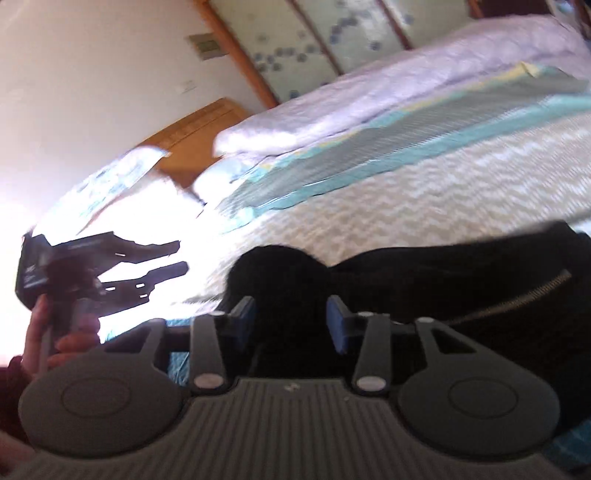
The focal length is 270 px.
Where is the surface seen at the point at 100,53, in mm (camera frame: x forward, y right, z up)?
(1141, -1211, 1173)

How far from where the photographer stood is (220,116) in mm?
1792

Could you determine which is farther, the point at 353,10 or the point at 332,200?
the point at 353,10

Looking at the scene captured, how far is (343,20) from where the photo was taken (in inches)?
64.27

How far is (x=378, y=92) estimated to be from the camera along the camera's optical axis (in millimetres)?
929

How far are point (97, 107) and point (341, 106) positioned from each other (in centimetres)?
132.9

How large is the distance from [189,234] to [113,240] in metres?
0.872

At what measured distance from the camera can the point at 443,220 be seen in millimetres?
317

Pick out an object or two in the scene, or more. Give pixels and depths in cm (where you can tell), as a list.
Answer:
- black pants (443, 292)
- wooden headboard (200, 130): 163.4 cm
- metal zipper (537, 292)

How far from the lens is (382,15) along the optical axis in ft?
4.892

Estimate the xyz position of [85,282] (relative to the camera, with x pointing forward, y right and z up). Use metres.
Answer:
(0.181, -0.170, -0.037)

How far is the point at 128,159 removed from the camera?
91.4cm

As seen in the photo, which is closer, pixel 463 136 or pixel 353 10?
pixel 463 136

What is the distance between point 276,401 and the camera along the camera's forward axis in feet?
0.167

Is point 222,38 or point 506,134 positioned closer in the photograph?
point 506,134

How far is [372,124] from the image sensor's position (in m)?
0.811

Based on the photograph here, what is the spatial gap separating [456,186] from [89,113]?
5.513 feet

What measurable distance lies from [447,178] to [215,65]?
2.270 meters
